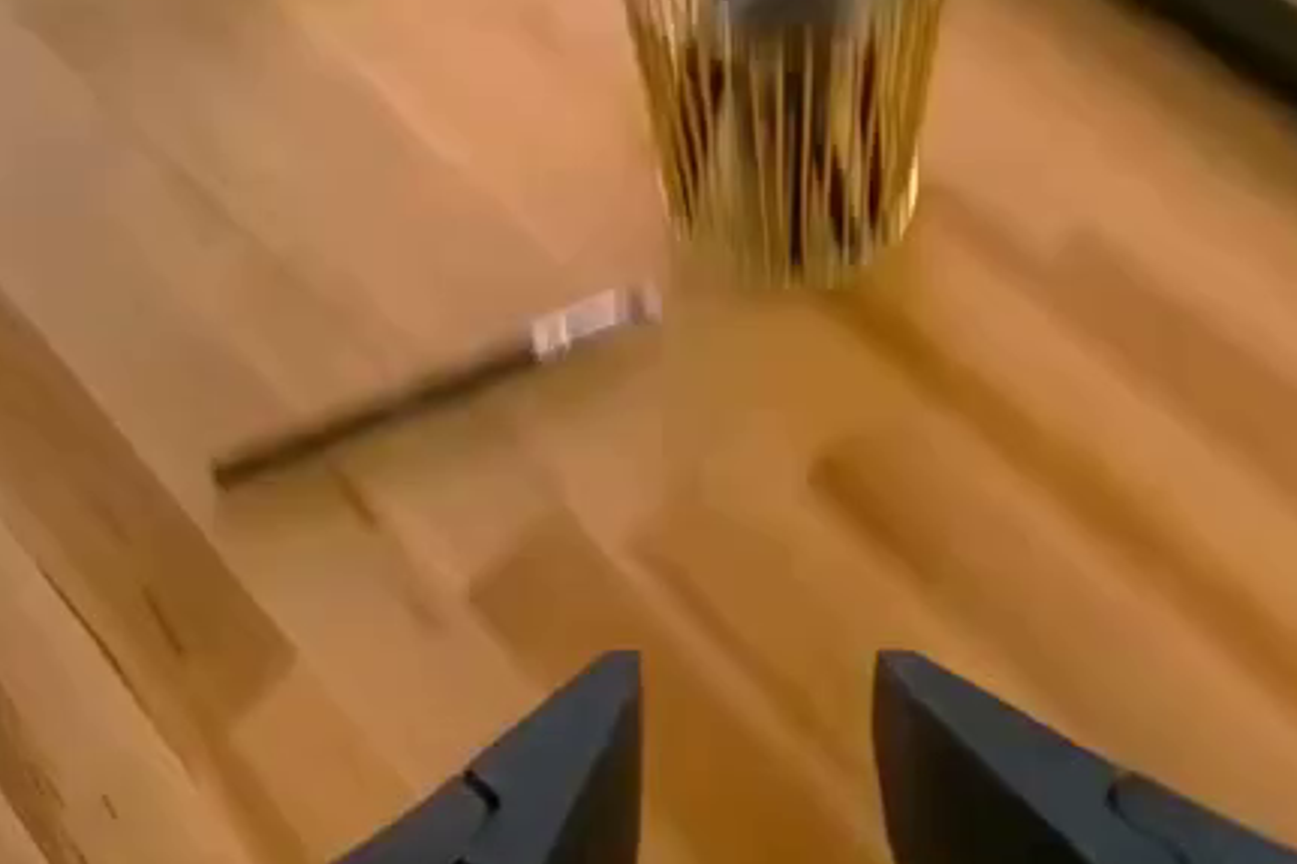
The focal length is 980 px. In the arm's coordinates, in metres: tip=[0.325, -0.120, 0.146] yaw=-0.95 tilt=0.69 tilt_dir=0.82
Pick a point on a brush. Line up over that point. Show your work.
Brush: pixel (437, 383)
Where the gripper would land: (808, 777)
Error right in the picture: about -0.106 m
Error up in the picture: about 0.114 m
Picture right, in the arm's axes = (cos(yaw), sin(yaw)) = (cos(-0.95), sin(-0.95)) = (0.582, -0.813)
Picture up, in the arm's axes = (-sin(yaw), cos(yaw)) = (0.813, 0.582)
Move = error right * picture right + error up * picture up = -0.106 * (0.582, -0.813) + 0.114 * (0.813, 0.582) = (0.031, 0.153) m
Target = tip + move = (0.325, -0.120) + (0.031, 0.153) = (0.356, 0.033) m
Length of the move = sqrt(0.031^2 + 0.153^2) = 0.156 m
Lined up before moving (within 0.02 m)? 0.156 >= 0.02, so no
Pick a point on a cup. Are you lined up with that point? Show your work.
Cup: pixel (783, 112)
Where the gripper would land: (808, 777)
Error right in the picture: about 0.002 m
Error up in the picture: about 0.150 m
Picture right, in the arm's axes = (cos(yaw), sin(yaw)) = (cos(-0.95), sin(-0.95)) = (0.582, -0.813)
Picture up, in the arm's axes = (-sin(yaw), cos(yaw)) = (0.813, 0.582)
Move = error right * picture right + error up * picture up = 0.002 * (0.582, -0.813) + 0.150 * (0.813, 0.582) = (0.123, 0.086) m
Target = tip + move = (0.325, -0.120) + (0.123, 0.086) = (0.448, -0.034) m
Length of the move = sqrt(0.123^2 + 0.086^2) = 0.150 m
Lined up (within 0.02 m)? 0.150 >= 0.02, so no
